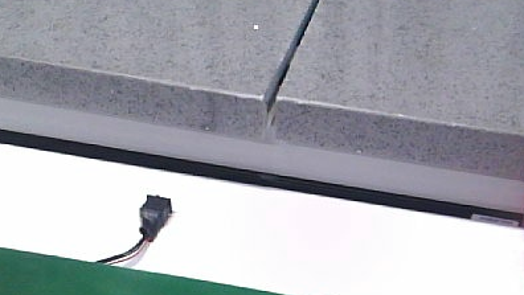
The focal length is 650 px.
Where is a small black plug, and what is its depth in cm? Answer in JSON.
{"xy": [156, 209], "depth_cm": 51.3}
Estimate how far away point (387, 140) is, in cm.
49.6
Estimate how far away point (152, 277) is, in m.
0.386
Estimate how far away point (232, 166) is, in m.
0.566
